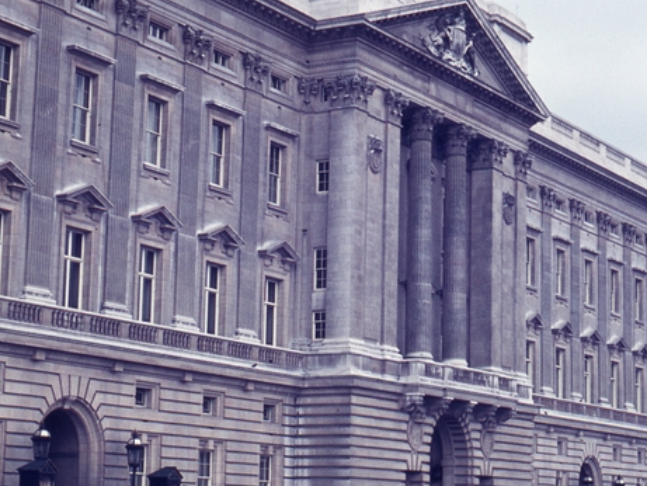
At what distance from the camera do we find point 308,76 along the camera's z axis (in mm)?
64308

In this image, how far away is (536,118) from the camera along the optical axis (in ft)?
250

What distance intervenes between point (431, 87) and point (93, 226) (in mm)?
21141

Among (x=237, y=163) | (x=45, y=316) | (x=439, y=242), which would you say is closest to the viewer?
(x=45, y=316)

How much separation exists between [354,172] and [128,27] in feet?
40.7

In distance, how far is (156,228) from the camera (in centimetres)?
5518

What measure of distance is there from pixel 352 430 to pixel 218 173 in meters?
11.2

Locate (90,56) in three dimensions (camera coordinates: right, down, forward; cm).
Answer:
(-783, -625, 5258)

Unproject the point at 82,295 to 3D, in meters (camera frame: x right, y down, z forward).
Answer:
(-7.99, 1.74, 51.85)

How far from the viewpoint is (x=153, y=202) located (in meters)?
55.3

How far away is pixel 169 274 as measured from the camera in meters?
55.6

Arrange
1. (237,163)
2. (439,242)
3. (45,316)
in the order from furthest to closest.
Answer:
(439,242)
(237,163)
(45,316)

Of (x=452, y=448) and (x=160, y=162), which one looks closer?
(x=160, y=162)

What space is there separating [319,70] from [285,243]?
24.7 feet

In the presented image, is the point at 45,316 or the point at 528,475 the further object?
the point at 528,475

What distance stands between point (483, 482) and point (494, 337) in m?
6.61

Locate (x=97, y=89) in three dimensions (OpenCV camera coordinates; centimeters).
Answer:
(-768, -523, 5319)

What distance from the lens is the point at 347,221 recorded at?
62.4 m

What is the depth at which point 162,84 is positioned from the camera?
56.1m

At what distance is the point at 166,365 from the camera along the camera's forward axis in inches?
2134

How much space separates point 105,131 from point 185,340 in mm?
8086

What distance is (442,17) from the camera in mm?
68063
